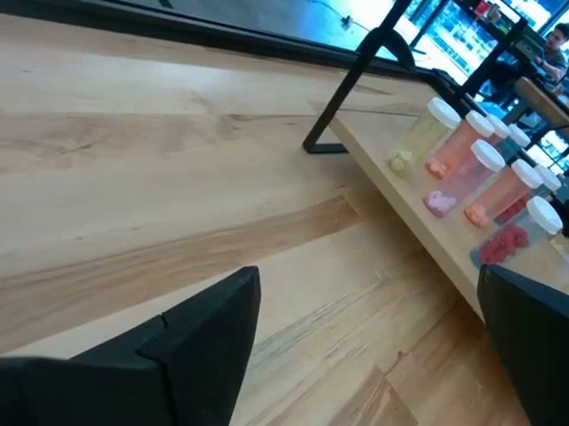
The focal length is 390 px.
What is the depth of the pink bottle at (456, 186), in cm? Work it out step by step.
Physical size ≈ 6.4 cm
Edges: (431, 212), (494, 149)
Apparent size = √((494 - 431)² + (212 - 149)²) = 89 px
Distance from the camera = focal length · physical size / apparent size = 390 · 6.4 / 89 = 28.0 cm
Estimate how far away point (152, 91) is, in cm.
27.8
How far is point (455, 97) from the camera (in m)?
0.71
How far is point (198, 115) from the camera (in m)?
0.29
